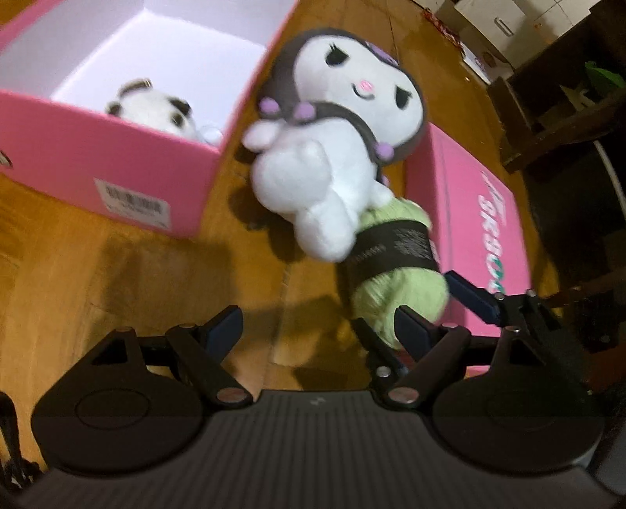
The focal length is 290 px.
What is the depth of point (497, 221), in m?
0.331
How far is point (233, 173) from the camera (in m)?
0.235
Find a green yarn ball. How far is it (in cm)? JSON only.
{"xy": [399, 270], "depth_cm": 19.6}
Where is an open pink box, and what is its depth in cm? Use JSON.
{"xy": [129, 165], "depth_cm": 11.3}
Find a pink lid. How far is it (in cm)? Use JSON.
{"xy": [481, 219], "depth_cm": 31.0}
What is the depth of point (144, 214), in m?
0.161
